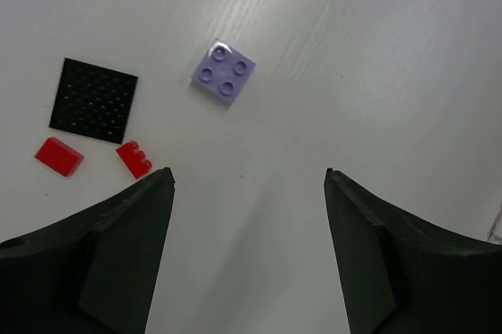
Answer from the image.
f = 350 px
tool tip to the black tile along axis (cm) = 9.1
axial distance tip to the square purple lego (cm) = 9.8
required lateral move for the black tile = left
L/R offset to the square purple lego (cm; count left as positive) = 1.9
